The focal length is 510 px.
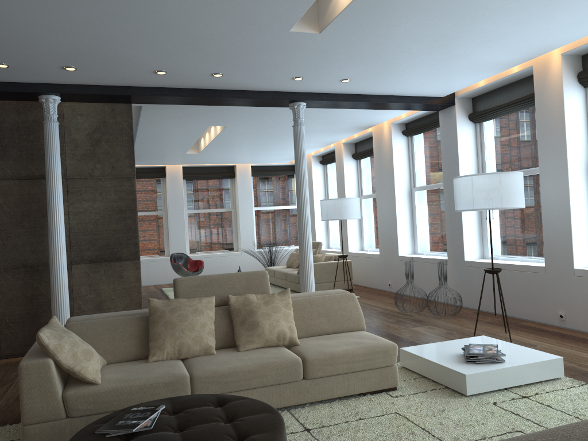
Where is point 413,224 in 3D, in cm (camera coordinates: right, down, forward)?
(211, 8, 903)

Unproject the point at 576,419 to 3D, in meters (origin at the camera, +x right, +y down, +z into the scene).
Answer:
(1.74, 1.23, 3.14)

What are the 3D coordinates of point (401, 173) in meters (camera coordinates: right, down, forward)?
(1.90, -0.82, 8.98)

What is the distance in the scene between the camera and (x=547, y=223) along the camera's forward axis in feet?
19.0

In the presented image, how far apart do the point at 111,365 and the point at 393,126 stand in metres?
6.70

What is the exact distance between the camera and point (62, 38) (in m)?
4.29

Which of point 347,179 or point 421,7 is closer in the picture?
point 421,7

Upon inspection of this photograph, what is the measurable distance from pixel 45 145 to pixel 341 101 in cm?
362

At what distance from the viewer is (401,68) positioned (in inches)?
225

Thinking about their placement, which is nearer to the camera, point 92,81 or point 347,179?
point 92,81

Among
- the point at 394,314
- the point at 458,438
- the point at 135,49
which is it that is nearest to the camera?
the point at 458,438

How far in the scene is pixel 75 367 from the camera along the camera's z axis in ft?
10.4

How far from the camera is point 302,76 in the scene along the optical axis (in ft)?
18.9

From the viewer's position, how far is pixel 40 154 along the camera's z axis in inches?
231

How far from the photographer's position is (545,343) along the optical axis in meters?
5.05

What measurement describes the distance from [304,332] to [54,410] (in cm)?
189

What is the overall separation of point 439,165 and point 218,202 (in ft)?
23.0

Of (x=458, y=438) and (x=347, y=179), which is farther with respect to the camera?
(x=347, y=179)

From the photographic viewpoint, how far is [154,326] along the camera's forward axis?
3.74 meters

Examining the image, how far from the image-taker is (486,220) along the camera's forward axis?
723 cm

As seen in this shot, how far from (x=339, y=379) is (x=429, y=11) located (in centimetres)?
301

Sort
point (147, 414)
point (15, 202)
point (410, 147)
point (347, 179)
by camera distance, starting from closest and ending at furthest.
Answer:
point (147, 414)
point (15, 202)
point (410, 147)
point (347, 179)

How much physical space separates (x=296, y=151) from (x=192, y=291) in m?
3.06
